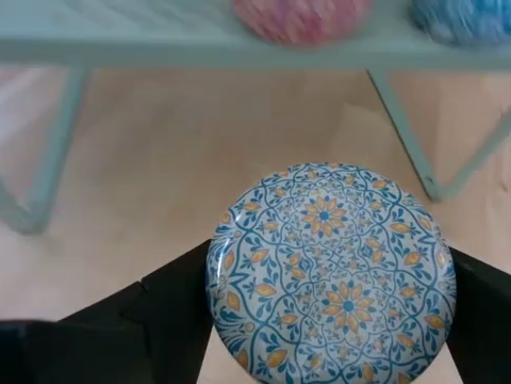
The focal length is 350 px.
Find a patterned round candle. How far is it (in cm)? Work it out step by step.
Location: (291, 21)
Opposite edges: (245, 22), (359, 22)
Apparent span = 359 − 245 = 114 px
Actual span ≈ 4.5 cm
Depth = focal length × actual span / apparent span = 350 × 4.5 / 114 = 13.8 cm
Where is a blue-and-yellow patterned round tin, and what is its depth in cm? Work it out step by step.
Location: (331, 273)
Opposite edges: (208, 273), (454, 273)
Apparent span = 454 − 208 = 246 px
Actual span ≈ 6.0 cm
Depth = focal length × actual span / apparent span = 350 × 6.0 / 246 = 8.5 cm
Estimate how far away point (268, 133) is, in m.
0.303
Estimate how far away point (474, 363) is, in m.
0.080
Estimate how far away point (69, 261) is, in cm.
21.4
